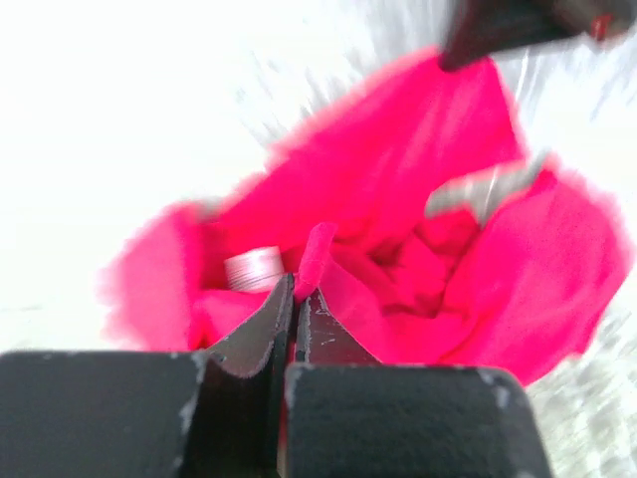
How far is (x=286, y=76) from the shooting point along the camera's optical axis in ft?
1.129

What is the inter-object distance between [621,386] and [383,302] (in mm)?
228

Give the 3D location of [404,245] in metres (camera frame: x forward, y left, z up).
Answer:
(0.314, -0.070, -0.003)

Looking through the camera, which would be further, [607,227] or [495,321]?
[607,227]

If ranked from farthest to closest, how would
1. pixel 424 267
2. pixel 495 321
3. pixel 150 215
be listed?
pixel 150 215
pixel 424 267
pixel 495 321

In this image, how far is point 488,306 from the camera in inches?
11.37

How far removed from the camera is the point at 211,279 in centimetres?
28.8

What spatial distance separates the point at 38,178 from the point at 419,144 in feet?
1.054

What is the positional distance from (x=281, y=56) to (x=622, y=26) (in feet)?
0.832

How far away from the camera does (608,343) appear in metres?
0.332

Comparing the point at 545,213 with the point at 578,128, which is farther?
the point at 578,128

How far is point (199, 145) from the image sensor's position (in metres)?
0.339

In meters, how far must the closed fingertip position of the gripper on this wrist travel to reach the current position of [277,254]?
0.153

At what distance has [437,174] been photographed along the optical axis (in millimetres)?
299

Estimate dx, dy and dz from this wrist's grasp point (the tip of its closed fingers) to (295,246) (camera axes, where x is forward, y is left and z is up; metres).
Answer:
(0.154, 0.011, 0.014)

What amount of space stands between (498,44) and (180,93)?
25.7cm

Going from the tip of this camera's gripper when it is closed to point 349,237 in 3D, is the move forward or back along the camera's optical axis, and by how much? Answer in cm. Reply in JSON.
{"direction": "forward", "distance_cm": 15.2}

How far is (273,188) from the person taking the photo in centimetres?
29.8

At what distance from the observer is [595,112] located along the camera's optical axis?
1.135 feet

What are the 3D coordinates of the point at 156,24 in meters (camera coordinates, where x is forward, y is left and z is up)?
(0.346, 0.144, 0.195)

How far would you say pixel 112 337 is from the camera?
0.328m

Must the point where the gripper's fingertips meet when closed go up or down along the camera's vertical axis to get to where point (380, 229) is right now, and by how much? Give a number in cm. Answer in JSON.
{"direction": "up", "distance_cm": 2.7}

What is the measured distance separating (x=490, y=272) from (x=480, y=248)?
0.070 feet

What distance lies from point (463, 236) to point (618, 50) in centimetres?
22.9

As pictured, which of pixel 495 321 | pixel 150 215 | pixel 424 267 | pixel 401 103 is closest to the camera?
pixel 401 103

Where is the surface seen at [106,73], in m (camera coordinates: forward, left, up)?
(0.342, 0.187, 0.149)
